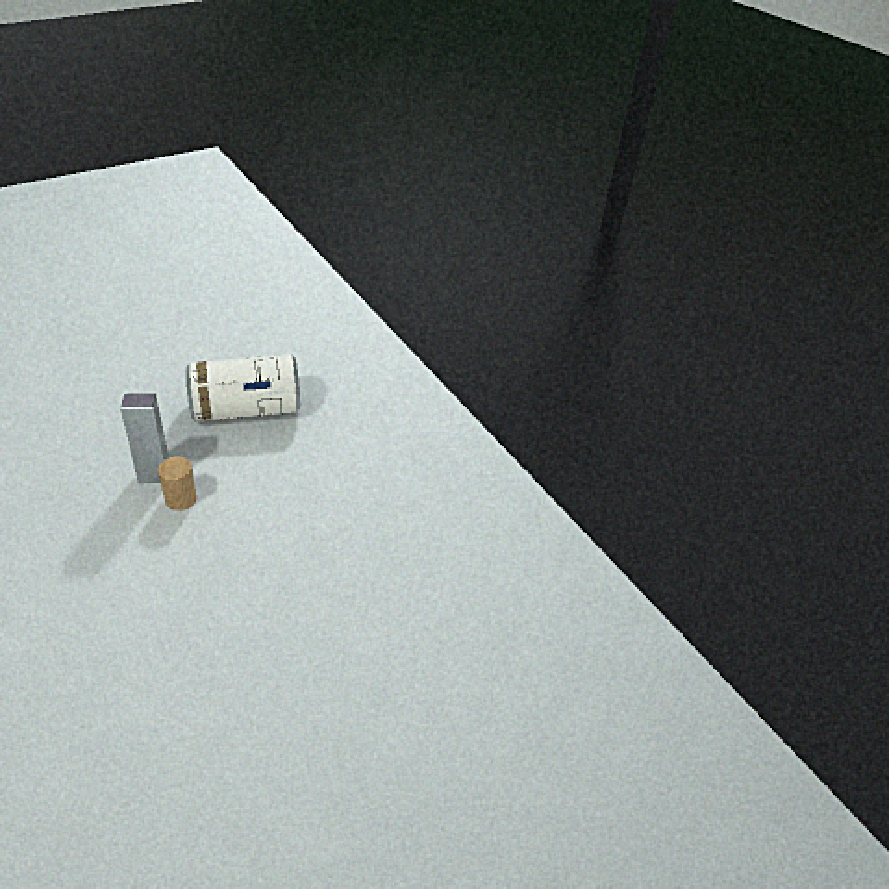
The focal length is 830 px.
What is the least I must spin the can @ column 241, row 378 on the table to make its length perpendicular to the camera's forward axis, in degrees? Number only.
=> 13
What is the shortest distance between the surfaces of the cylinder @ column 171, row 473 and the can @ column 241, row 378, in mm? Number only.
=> 85
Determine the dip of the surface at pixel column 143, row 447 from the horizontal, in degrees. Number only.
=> 90
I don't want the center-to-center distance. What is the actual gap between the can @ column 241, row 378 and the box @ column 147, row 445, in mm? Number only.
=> 60
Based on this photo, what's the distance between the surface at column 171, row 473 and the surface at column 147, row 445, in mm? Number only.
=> 42
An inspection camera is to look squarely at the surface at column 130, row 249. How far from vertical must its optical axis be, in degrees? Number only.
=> 0
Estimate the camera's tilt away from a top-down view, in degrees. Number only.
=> 48
